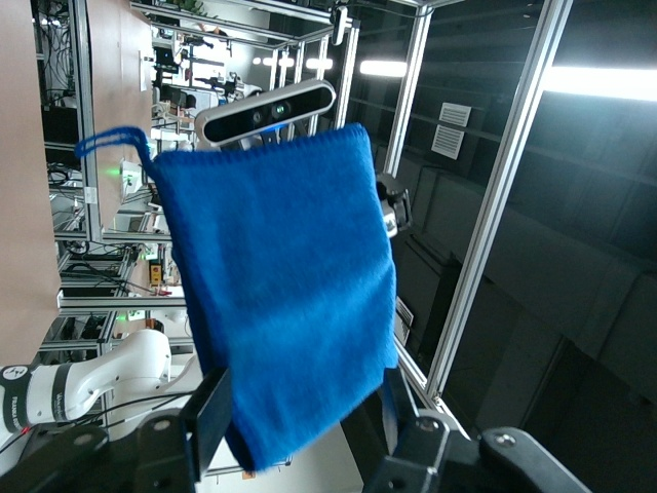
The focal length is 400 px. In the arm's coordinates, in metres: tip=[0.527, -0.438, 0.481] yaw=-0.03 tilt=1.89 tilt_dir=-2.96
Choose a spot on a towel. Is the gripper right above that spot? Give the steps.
Towel: pixel (281, 245)
Spot straight below the gripper: (302, 401)
Offset right in the picture ~ 0.010 m, ignoring height (the point only appears left of the landing spot because of the viewpoint)
Offset up in the picture ~ -0.063 m, ignoring height (the point only appears above the landing spot because of the viewpoint)
Picture right, in the arm's axes = (cos(yaw), sin(yaw)) = (cos(-0.03), sin(-0.03)) = (1.000, -0.030)
Picture up, in the arm's axes = (-sin(yaw), cos(yaw)) = (0.030, 1.000)
Move = offset right * picture right + offset up * picture up = 0.010 * (1.000, -0.030) + (-0.063) * (0.030, 1.000) = (0.008, -0.063) m
Goal = tip + move = (0.527, -0.438) + (0.008, -0.063) = (0.535, -0.501) m
Length of the move = sqrt(0.008**2 + (-0.063)**2) = 0.064 m
Lined up (within 0.02 m)? 0.064 >= 0.02, so no
